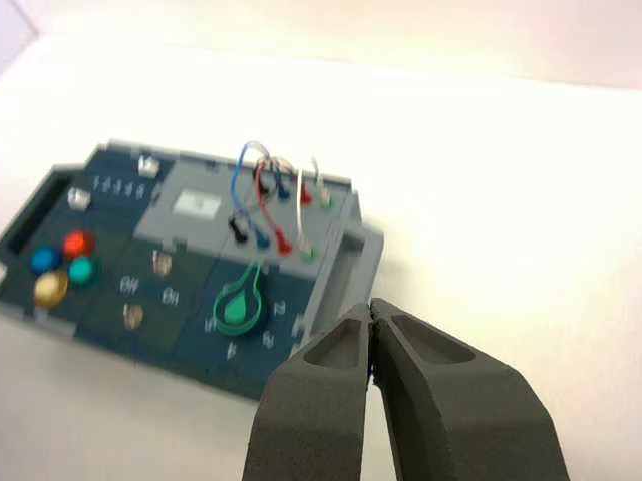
Query: What distance is the point at [192, 33] from the camera at? Roughly is fine.
Result: Around 28 in.
Query: Report the point-to-point distance between the point at [562, 95] and the point at [167, 24]. Roughly is fine.
Result: Around 24 in.
Query: What distance is there between the point at [192, 33] and the point at [443, 186]? Roughly is fine.
Result: Around 20 in.
